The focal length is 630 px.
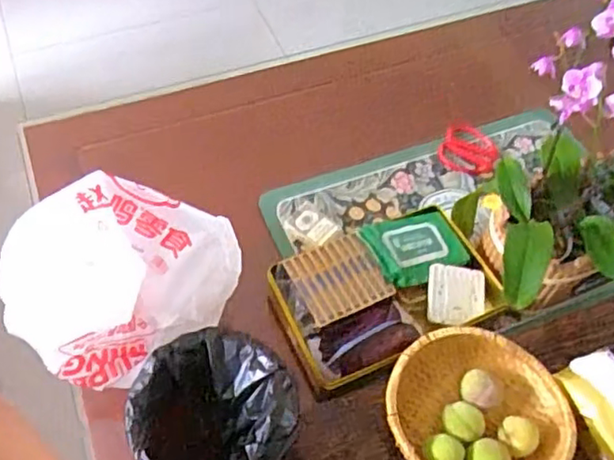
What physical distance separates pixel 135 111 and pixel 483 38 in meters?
0.693

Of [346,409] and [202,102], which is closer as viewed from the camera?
[346,409]

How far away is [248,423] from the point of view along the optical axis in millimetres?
746

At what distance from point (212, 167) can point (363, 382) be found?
54.9cm

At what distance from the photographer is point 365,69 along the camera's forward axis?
1226mm

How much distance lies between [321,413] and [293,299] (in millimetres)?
156

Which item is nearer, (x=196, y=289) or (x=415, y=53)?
(x=196, y=289)

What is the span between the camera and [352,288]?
0.877 meters

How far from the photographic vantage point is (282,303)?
877 millimetres

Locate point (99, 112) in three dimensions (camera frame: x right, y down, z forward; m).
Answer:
(-0.382, -0.216, 1.145)

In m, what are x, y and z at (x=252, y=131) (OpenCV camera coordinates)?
(-0.102, -0.185, 1.179)

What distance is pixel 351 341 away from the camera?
0.819 m

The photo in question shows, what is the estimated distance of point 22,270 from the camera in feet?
2.482

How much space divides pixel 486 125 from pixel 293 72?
1.229 feet

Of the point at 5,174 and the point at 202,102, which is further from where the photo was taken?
the point at 5,174

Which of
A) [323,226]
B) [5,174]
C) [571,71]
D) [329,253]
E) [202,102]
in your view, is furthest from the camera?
[5,174]

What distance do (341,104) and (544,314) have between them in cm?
53.6

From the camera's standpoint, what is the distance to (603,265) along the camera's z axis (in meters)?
0.850

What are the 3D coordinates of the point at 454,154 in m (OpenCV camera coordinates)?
(0.258, -0.132, 1.109)

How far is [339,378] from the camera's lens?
32.01 inches

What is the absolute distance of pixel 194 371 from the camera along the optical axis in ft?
2.492

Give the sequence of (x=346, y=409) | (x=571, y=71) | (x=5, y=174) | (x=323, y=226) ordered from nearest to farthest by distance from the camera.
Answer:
(x=571, y=71)
(x=346, y=409)
(x=323, y=226)
(x=5, y=174)

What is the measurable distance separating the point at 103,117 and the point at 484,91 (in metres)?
0.719
